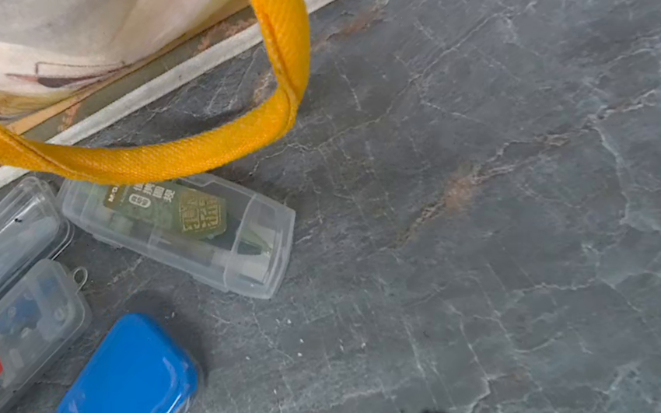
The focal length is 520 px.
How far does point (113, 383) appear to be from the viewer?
23.8 cm

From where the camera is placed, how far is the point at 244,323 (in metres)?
0.252

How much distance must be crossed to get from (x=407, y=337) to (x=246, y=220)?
84 mm

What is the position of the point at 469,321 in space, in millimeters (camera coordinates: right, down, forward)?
(55, 43, 235)

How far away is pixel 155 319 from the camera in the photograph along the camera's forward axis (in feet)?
0.858

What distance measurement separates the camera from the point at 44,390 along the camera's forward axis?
0.264 m

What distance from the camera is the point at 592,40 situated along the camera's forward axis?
254 millimetres

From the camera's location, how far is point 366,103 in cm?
26.8

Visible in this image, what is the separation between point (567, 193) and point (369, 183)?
82 millimetres

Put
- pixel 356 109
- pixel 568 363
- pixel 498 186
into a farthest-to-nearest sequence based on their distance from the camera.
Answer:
1. pixel 356 109
2. pixel 498 186
3. pixel 568 363

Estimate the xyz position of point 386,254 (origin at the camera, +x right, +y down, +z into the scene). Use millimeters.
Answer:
(23, 19, 248)

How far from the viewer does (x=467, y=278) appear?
23.9 centimetres

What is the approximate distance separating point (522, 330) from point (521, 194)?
0.053 metres

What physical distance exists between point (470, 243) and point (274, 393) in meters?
0.106

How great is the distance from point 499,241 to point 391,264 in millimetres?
46

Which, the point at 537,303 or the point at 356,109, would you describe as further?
the point at 356,109

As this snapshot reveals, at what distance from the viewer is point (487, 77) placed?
10.20 inches

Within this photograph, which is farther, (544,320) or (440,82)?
(440,82)

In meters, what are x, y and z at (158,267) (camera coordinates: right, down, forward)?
(-0.092, 0.030, 0.269)

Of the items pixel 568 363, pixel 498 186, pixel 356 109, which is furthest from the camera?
pixel 356 109

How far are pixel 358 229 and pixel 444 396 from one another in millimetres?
72

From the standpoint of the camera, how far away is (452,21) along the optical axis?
0.884 feet
